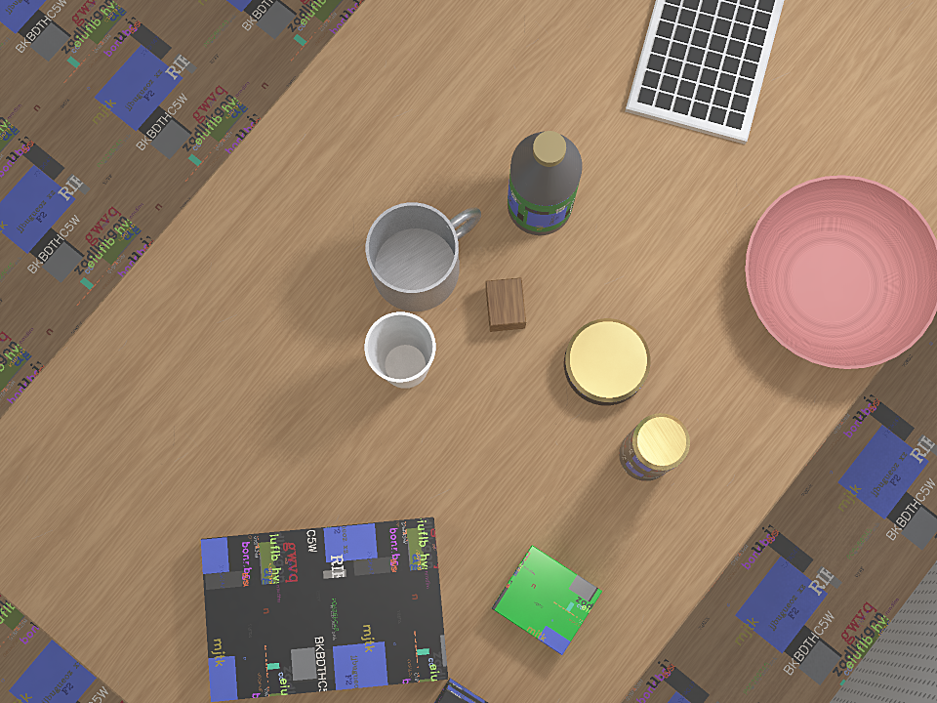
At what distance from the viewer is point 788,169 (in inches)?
60.27

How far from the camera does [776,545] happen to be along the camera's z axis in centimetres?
222.9

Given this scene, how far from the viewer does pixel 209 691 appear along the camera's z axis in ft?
4.739

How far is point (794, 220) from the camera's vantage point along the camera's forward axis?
4.924ft

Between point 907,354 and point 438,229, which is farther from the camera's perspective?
point 907,354

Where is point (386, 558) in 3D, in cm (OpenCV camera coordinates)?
(-8.1, 20.3, 143.7)

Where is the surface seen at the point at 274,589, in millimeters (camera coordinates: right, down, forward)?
(-189, 232, 1432)

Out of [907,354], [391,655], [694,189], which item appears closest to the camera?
[391,655]

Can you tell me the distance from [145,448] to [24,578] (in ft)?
0.571

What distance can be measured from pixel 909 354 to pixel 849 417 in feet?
0.450

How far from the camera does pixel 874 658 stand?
2147 millimetres

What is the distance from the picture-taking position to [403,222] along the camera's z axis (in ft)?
4.875

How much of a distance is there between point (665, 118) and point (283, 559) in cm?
59.6

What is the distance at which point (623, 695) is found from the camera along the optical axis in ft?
4.735

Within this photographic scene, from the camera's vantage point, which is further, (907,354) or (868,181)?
(907,354)

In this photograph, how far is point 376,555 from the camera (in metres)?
1.437

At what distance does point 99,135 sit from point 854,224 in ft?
4.284
